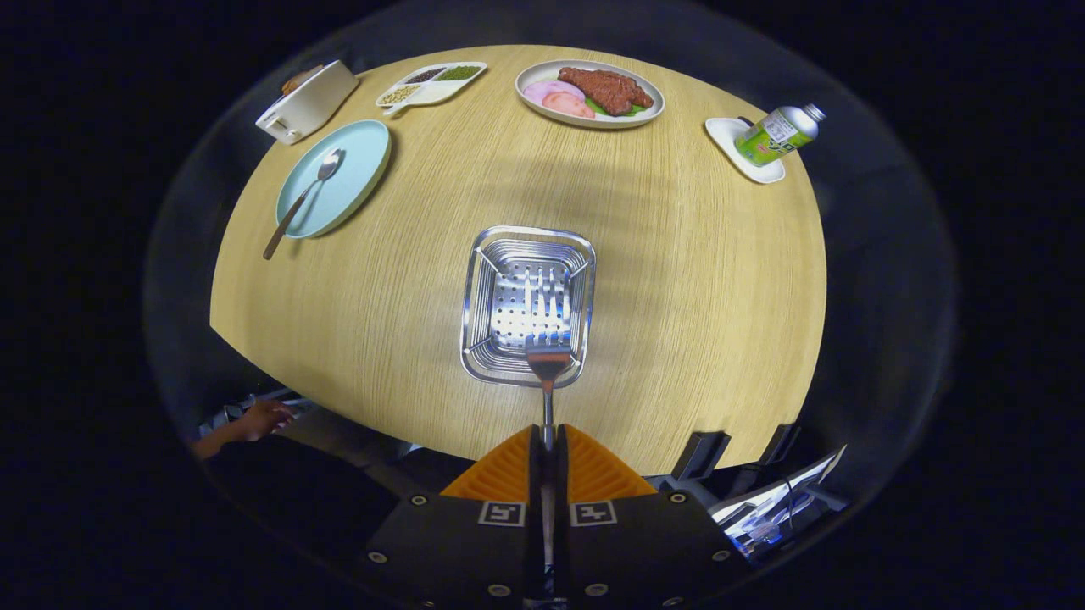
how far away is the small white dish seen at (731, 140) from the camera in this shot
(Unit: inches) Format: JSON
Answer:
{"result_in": 10.1}
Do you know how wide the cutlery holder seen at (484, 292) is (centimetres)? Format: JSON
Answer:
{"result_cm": 12.4}
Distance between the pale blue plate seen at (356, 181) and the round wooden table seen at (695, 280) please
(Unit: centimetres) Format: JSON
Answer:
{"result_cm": 42.3}
